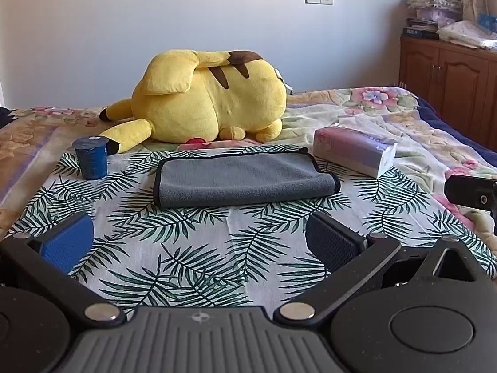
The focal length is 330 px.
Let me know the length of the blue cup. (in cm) Around 7.9 cm long.
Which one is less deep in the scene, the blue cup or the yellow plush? Pretty sure it's the blue cup.
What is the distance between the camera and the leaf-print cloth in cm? The depth is 39.0 cm.
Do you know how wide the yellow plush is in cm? I'd say 21.7 cm.
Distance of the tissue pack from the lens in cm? I'd estimate 57.6 cm.
